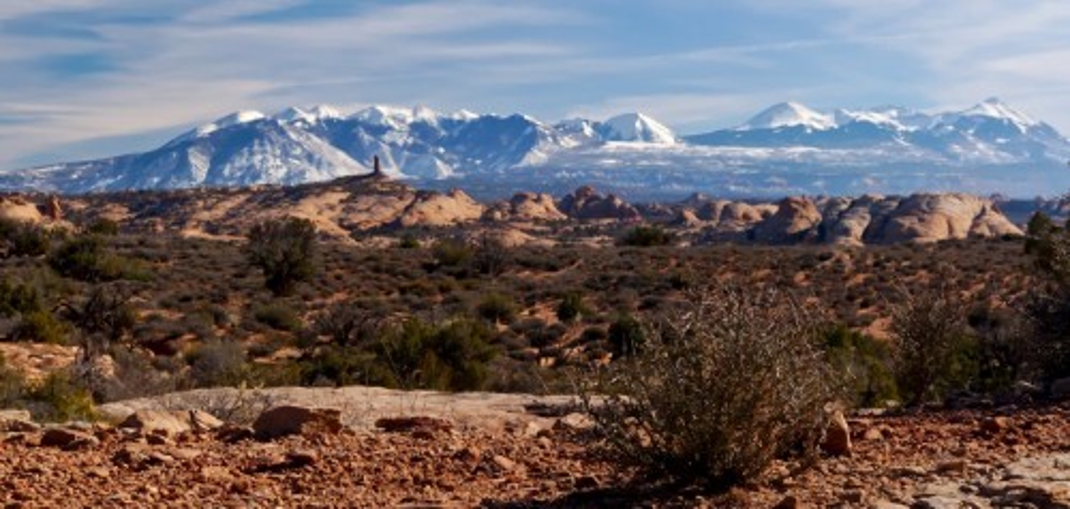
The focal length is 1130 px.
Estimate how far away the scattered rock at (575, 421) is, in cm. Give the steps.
Edges: (555, 421), (595, 423)
Real size: about 31.6 cm
Size in pixels = sqrt((595 - 555)^2 + (423 - 421)^2) = 40 px
Distance from the camera = focal length * real size / size in pixels = 1130 * 31.6 / 40 = 892.7 cm
